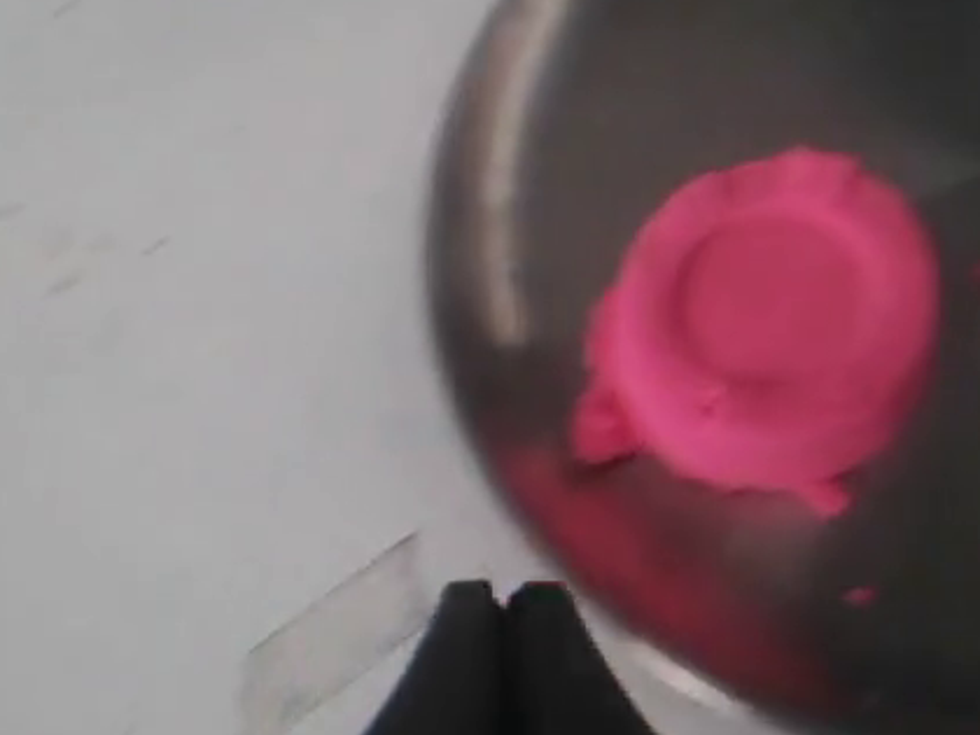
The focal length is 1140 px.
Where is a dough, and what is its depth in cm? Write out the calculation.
Location: (768, 318)
Edges: (726, 490), (801, 151)
Size in pixels = sqrt((801 - 726)^2 + (490 - 151)^2) = 347 px
Physical size ≈ 7.2 cm
Distance from the camera = focal length * physical size / size in pixels = 1140 * 7.2 / 347 = 23.7 cm
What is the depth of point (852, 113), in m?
0.265
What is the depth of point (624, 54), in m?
0.285
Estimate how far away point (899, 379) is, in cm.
22.0
